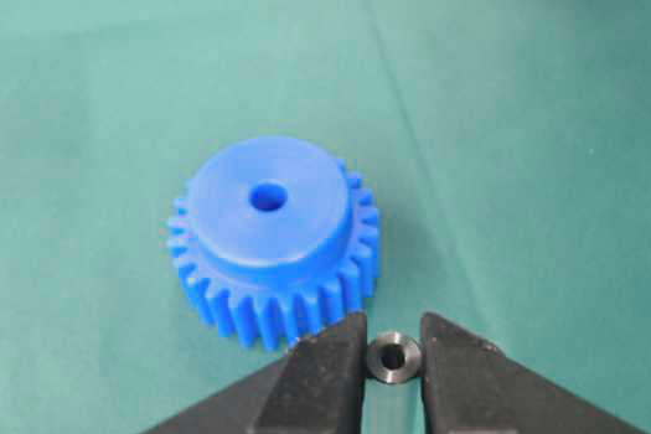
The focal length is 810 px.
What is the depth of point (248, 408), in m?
0.102
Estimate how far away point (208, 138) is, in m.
0.362
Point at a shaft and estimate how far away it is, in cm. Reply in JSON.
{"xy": [397, 357], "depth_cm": 15.0}
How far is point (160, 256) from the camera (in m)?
0.328
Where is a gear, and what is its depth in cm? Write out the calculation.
Pixel: (273, 237)
Endpoints: (181, 284), (371, 191)
Apparent span = sqrt((371 - 181)^2 + (284 - 191)^2) = 212 px
True span: about 7.9 cm
Depth = focal length * true span / apparent span = 810 * 7.9 / 212 = 30.2 cm
